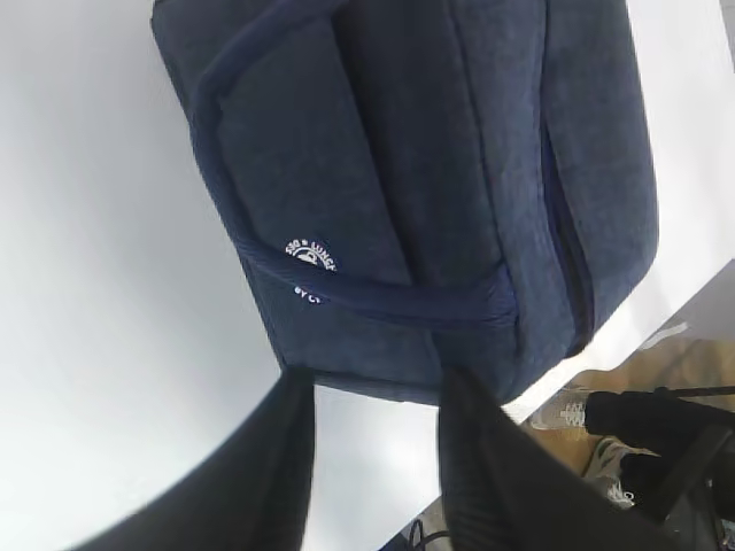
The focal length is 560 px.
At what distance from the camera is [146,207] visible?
296mm

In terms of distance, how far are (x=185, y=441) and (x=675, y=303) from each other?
54.0cm

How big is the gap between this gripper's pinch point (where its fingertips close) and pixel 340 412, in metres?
0.254

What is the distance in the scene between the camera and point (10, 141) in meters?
0.262

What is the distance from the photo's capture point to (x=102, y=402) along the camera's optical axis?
0.926 feet

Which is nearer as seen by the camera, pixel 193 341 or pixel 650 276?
pixel 193 341

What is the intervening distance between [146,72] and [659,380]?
2169 millimetres

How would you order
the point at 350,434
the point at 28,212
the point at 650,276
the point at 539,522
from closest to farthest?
the point at 539,522 → the point at 28,212 → the point at 350,434 → the point at 650,276

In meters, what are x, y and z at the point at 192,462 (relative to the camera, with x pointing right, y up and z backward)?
(-0.095, -0.111, -0.308)

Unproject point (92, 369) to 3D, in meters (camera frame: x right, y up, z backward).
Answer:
(-0.135, -0.055, -0.280)

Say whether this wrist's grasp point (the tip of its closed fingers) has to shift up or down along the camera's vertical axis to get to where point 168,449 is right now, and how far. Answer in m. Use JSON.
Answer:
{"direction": "down", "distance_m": 0.070}

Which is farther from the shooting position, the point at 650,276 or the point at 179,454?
the point at 650,276

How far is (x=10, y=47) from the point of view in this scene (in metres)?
0.263

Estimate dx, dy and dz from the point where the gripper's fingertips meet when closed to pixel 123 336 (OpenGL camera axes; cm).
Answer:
(-12.6, -0.9, -16.8)

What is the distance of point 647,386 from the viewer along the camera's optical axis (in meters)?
1.994

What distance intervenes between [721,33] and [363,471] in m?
0.699

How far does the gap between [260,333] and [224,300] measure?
0.030 metres

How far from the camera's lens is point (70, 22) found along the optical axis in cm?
27.8

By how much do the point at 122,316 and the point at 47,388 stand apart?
46mm

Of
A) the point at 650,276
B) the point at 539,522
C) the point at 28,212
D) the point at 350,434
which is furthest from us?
the point at 650,276

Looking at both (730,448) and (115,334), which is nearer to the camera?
(115,334)

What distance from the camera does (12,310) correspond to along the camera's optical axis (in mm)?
261

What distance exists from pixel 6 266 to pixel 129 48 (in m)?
0.124

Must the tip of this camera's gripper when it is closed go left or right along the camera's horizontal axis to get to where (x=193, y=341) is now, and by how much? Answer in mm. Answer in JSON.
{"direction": "left", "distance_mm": 97}

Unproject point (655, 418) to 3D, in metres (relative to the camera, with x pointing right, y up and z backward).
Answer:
(0.745, -0.418, -1.476)

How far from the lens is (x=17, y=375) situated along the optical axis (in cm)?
26.2

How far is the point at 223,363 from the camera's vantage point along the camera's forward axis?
319 mm
